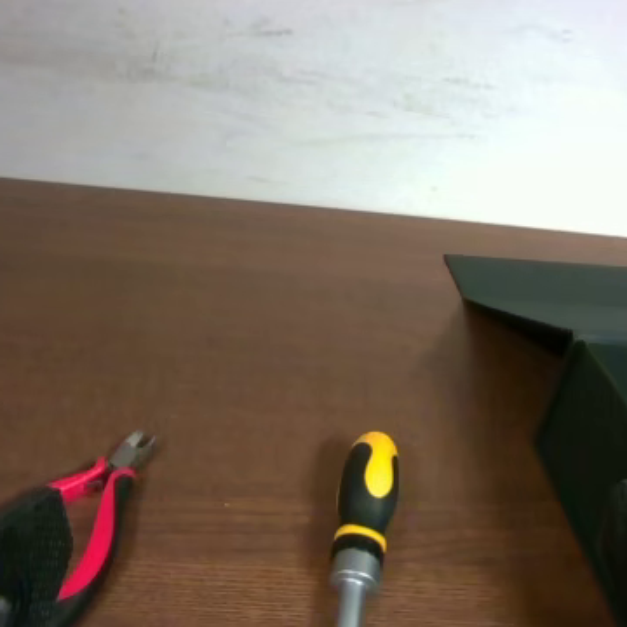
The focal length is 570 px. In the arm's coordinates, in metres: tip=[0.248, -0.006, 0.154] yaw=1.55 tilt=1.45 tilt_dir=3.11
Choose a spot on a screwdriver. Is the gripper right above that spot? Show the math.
Screwdriver: pixel (370, 471)
Where the gripper would land: below the picture
Offset right in the picture ~ 0.032 m
Offset up in the picture ~ 0.132 m
Picture right, in the arm's axes = (cos(yaw), sin(yaw)) = (cos(1.55), sin(1.55)) = (0.021, 1.000)
Picture up, in the arm's axes = (-sin(yaw), cos(yaw)) = (-1.000, 0.021)
Move = offset right * picture right + offset up * picture up = 0.032 * (0.021, 1.000) + 0.132 * (-1.000, 0.021) = (-0.131, 0.035) m
New position = tip + move = (0.248, -0.006) + (-0.131, 0.035) = (0.117, 0.029) m
Distance to move = sqrt((-0.131)**2 + 0.035**2) = 0.136 m
Lined up (within 0.02 m)? 0.136 >= 0.02, so no
